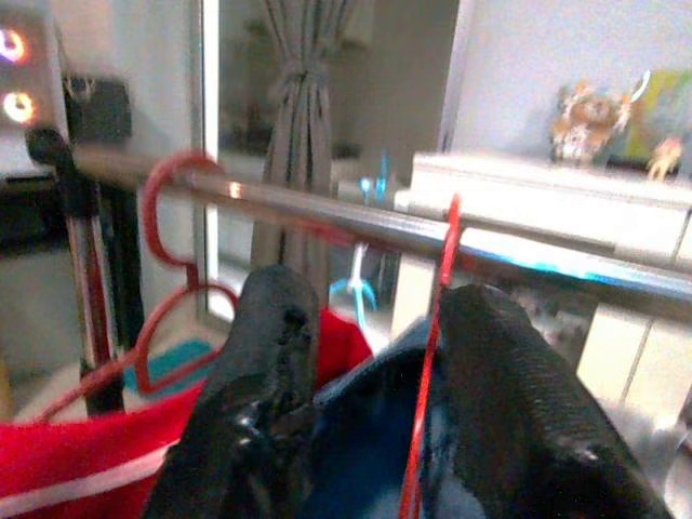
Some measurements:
The distance between the camera and the spot at pixel (340, 199) comes out to 8.2 inches.
Measured in 3D, the distance from the spot at pixel (506, 368) to the spot at pixel (599, 303) is 4.3 inches.
Relative to the camera, the spot at pixel (599, 303) is deeper than the spot at pixel (506, 368) by 3.5 inches.
Between the spot at pixel (531, 260) and the spot at pixel (303, 208), the one closer to the camera is the spot at pixel (531, 260).
